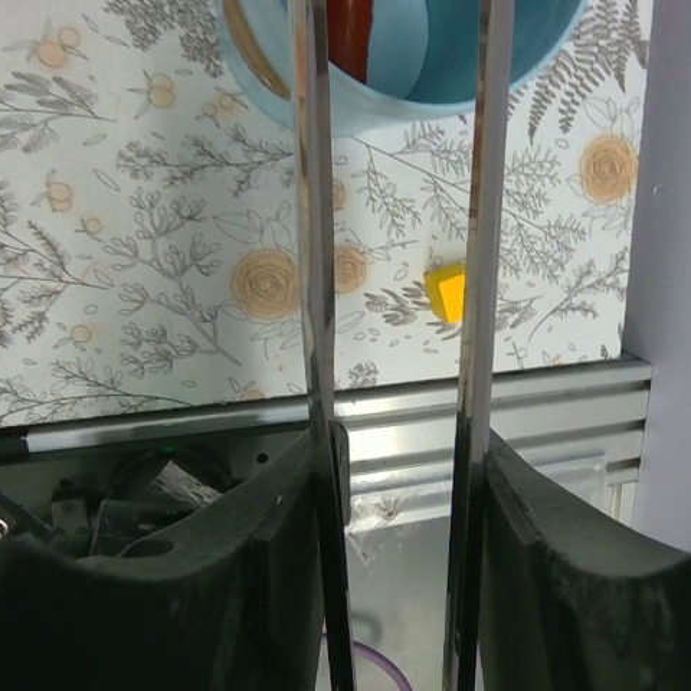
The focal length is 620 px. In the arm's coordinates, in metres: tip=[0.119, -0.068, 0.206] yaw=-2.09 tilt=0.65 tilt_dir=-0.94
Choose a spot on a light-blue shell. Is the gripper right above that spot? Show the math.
Light-blue shell: pixel (435, 65)
Going straight down, the gripper lands at: (291, 282)
Gap right in the picture ≈ 0.075 m
Gap up in the picture ≈ 0.109 m
Picture right, in the arm's axes = (cos(yaw), sin(yaw)) = (cos(-2.09), sin(-2.09)) = (-0.496, -0.868)
Picture up, in the arm's axes = (-sin(yaw), cos(yaw)) = (0.868, -0.496)
Move = gap right · picture right + gap up · picture up = 0.075 · (-0.496, -0.868) + 0.109 · (0.868, -0.496) = (0.057, -0.119) m
Target = tip + move = (0.119, -0.068) + (0.057, -0.119) = (0.176, -0.187) m
Length of the move = √(0.057² + (-0.119)²) = 0.132 m
Lined up (within 0.02 m)? 0.132 ≥ 0.02, so no
